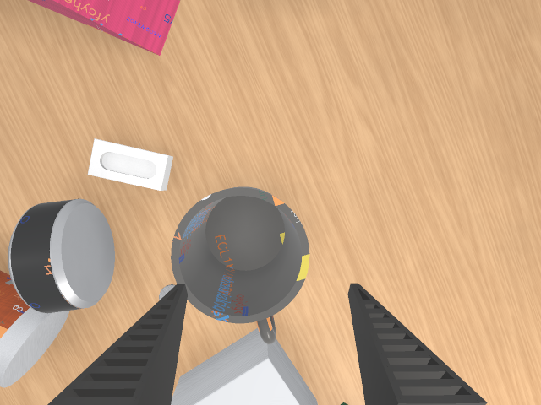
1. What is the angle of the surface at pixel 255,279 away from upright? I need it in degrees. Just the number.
2
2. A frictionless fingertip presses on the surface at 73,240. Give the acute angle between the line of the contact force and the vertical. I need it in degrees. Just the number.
90
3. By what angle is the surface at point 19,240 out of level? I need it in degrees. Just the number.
28
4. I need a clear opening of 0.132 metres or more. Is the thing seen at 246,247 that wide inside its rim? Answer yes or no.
no
